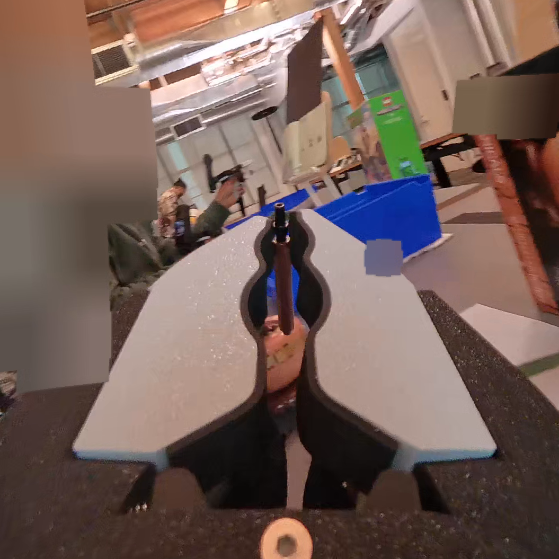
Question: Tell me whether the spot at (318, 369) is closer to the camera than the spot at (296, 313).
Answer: yes

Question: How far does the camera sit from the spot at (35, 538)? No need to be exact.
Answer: approx. 6 cm

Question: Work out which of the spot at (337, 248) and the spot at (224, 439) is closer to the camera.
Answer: the spot at (224, 439)

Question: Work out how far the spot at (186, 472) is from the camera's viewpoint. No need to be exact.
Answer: approx. 6 cm

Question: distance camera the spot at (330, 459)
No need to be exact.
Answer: approx. 7 cm

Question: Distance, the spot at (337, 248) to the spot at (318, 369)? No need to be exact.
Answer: approx. 4 cm

